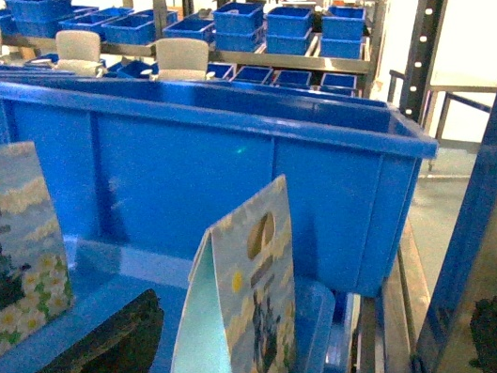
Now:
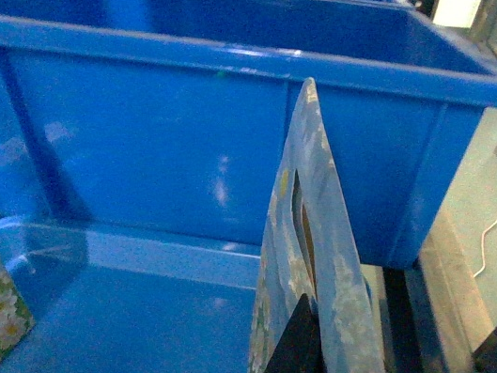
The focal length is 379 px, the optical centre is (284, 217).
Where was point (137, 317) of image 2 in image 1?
hidden
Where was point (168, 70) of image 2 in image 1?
[197, 129]
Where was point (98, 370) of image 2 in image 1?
hidden
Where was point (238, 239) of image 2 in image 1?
hidden
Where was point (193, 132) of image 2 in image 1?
[209, 171]
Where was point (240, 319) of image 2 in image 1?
hidden
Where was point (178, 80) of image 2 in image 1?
[203, 135]
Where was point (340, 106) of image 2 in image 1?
[307, 155]
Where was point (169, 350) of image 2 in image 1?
[170, 332]
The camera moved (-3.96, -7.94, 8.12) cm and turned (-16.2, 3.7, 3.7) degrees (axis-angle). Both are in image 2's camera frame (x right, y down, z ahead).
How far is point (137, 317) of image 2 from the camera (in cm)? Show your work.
Same point in image 1: hidden, so can't triangulate
Depth by eye ≈ 27.9 cm
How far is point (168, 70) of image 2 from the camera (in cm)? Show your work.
Same point in image 1: (197, 129)
Lens distortion: small
Corrected for the turn = (197, 129) rotated by (16.2, -3.7, -3.7) degrees = (149, 9)
Shift in y = 9 - 70 = -61 px
Pixels from centre = 9 - 217 = -208 px
Depth = (focal length · move down - pixels from centre · move ahead) / shift = (379 · (-7.94) - (-208) · 8.12) / (-61) = (-3009.26 - (-1688.96)) / (-61) = -1320.3 / (-61) = 21.6 cm
